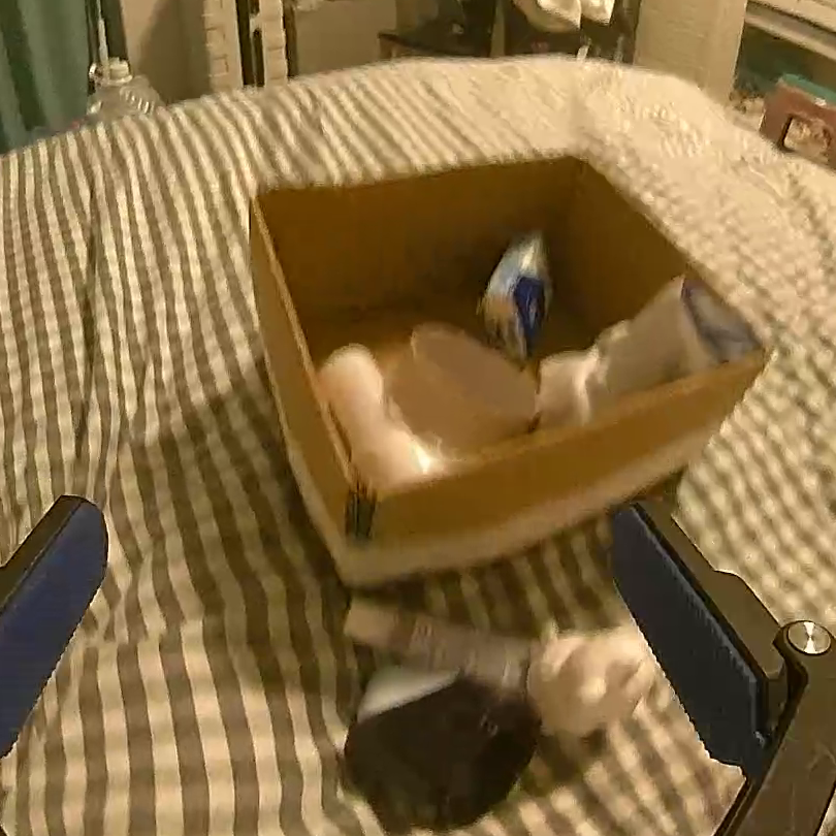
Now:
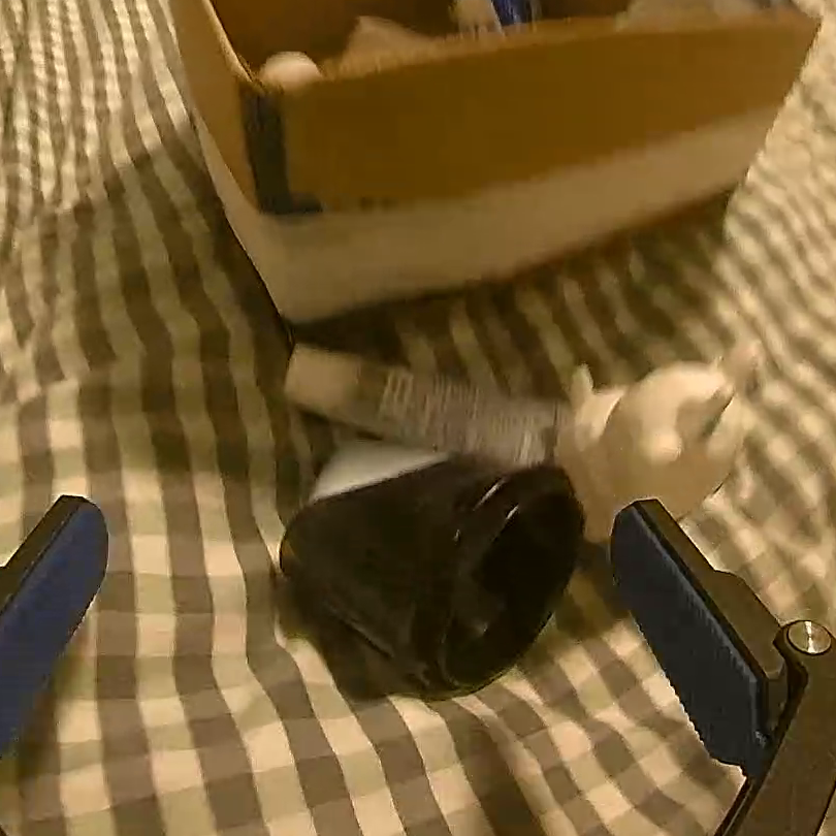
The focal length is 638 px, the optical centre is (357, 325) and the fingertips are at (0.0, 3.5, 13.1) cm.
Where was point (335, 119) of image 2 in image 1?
[408, 512]
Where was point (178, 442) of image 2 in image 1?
[275, 670]
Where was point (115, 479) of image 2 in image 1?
[233, 696]
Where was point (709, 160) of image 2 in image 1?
[668, 463]
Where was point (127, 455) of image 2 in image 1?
[242, 681]
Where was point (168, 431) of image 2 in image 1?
[268, 663]
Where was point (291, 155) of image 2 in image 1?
[375, 523]
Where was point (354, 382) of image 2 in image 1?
[392, 626]
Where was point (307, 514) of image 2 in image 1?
[362, 723]
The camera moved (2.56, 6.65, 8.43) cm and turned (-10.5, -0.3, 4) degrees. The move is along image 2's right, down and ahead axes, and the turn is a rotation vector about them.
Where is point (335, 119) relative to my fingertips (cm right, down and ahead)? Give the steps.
In image 1: (408, 512)
Lens distortion: small
Corrected for the turn = (408, 512) rotated by (10.5, 0.3, -4) degrees = (418, 386)
Parallax in y = 386 - 119 = 267 px
Pixels from centre = 386 - 325 = 61 px
Depth = (focal length × move down - pixels from centre × move ahead) / parallax = (638 × 6.65 - 61 × 8.43) / 267 = (4242.7 - 514.23) / 267 = 3728.47 / 267 = 14.0 cm
Right of the camera ≈ -0.5 cm
Down from the camera ≈ -4.7 cm
Offset = (right, down, depth) - fingertips = (-0.5, -4.7, 14.0) - (0.0, 3.5, 13.1) = (-0.5, -8.2, 0.9) cm
Between the fingers? no
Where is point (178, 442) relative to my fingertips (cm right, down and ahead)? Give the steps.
In image 1: (275, 670)
Lens distortion: large, but it has little effect on this depth
Corrected for the turn = (275, 670) rotated by (10.5, 0.3, -4) degrees = (303, 535)
Parallax in x = 303 - 178 = 125 px
Pixels from centre = 303 - 357 = -54 px
Depth = (focal length × move right - pixels from centre × move ahead) / parallax = (638 × 2.56 - (-54) × 8.43) / 125 = (1633.28 - (-455.22)) / 125 = 2088.5 / 125 = 16.7 cm
Right of the camera ≈ -4.9 cm
Down from the camera ≈ 3.2 cm
Offset = (right, down, depth) - fingertips = (-4.9, 3.2, 16.7) - (0.0, 3.5, 13.1) = (-4.9, -0.3, 3.6) cm
Between the fingers? no
